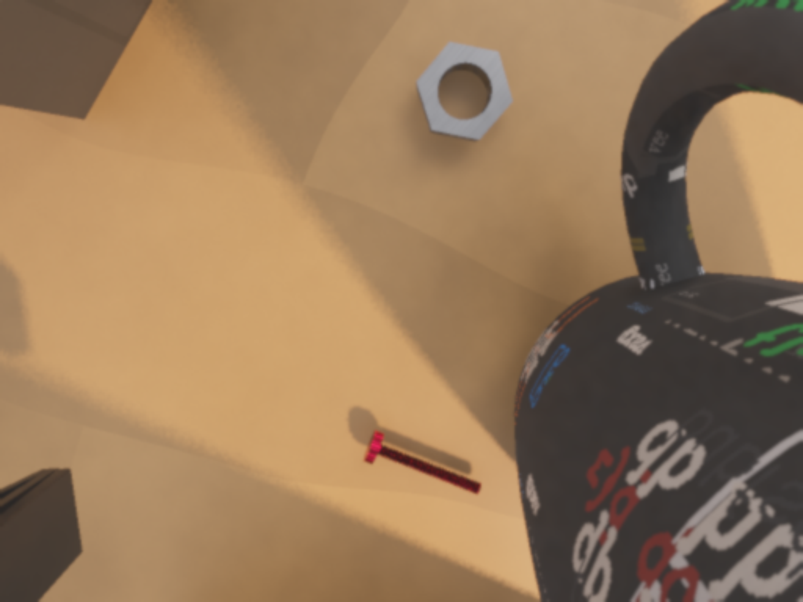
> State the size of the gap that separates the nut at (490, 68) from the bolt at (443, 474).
roughly 6 centimeters
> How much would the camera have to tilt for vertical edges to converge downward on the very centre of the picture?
roughly 12 degrees
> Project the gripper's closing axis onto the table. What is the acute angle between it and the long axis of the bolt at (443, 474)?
roughly 25 degrees
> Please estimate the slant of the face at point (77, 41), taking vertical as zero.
roughly 0 degrees
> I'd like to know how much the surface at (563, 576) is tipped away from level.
roughly 88 degrees
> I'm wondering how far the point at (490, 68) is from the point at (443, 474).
roughly 8 centimeters
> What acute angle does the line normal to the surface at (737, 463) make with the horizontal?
roughly 1 degree
